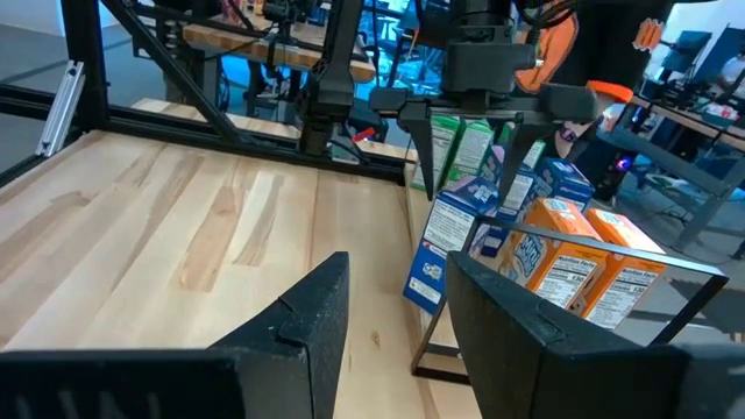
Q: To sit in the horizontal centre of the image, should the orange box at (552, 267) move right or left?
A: left
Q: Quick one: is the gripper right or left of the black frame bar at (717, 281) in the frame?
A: left
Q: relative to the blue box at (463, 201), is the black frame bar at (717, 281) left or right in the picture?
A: right
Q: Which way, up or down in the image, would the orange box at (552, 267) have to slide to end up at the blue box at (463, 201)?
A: up
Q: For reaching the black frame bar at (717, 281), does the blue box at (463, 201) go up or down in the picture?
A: down
